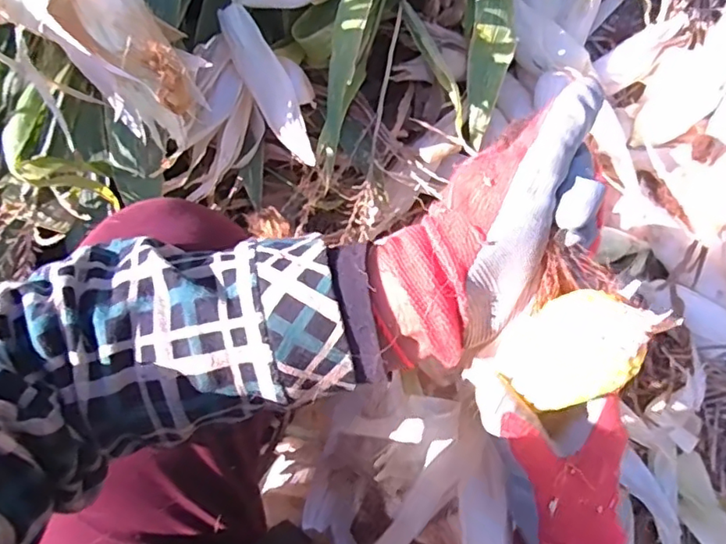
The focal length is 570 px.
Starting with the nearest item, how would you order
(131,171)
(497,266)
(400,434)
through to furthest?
(497,266), (400,434), (131,171)

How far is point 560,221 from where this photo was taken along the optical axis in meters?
0.244

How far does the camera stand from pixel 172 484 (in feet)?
1.266

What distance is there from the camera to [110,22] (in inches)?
18.32

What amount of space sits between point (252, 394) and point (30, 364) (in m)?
0.094

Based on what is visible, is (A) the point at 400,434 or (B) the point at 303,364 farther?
(A) the point at 400,434

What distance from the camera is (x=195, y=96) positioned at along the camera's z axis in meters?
0.519

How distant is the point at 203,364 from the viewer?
0.833 ft

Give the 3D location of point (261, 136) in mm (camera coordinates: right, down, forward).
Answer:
(-111, -150, 616)

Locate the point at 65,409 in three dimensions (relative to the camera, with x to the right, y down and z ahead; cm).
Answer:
(-12.7, 5.8, 25.2)

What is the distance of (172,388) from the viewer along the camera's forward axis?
0.258 m

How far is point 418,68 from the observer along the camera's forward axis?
29.19 inches

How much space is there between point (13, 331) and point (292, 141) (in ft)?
1.158

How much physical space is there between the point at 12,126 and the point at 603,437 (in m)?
0.502

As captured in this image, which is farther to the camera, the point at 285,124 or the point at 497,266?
the point at 285,124

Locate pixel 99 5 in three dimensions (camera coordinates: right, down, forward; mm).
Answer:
(-217, -220, 458)

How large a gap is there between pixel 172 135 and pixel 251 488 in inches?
12.37

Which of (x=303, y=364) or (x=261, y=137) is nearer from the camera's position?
(x=303, y=364)

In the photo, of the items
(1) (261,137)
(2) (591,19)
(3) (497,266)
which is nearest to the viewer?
(3) (497,266)

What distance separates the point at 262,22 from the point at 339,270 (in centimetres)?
47.4

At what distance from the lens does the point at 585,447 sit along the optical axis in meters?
0.301

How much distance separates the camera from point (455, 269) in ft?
0.799

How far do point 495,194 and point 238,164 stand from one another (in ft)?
1.391
